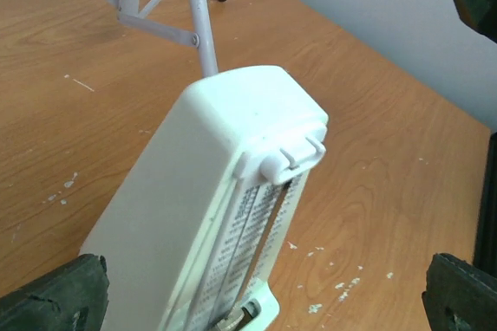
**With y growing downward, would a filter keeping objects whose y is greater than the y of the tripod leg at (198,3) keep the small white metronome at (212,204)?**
yes

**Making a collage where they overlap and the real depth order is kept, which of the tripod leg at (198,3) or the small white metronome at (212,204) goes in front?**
the small white metronome

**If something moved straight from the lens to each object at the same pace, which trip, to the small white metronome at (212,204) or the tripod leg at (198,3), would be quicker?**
the small white metronome

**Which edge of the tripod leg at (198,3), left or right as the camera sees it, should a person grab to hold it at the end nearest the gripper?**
right

